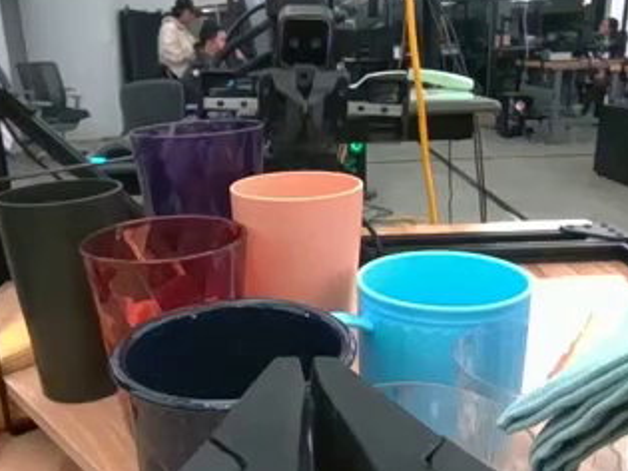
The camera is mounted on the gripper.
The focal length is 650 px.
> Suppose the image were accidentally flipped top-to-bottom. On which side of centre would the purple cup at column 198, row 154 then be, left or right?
left
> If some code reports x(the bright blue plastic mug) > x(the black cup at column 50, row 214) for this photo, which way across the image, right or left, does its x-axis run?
right
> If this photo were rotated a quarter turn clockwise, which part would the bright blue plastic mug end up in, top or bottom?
bottom
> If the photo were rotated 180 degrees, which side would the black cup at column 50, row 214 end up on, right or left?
right
